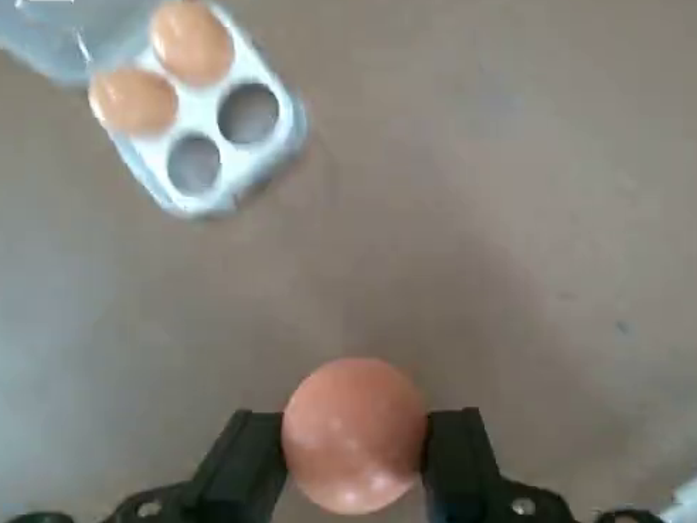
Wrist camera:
I need the actual distance from the surface at (485, 258) to the surface at (662, 180), not the on-screen one. Tell me briefly. Looks like 109 mm.
Where along the depth axis is the surface at (662, 180), counting from the camera? Tell me briefly. Roughly 295 mm from the viewpoint.
How far is the surface at (373, 479) located from the surface at (383, 50)? Tell me briefly. That's roughly 275 mm.
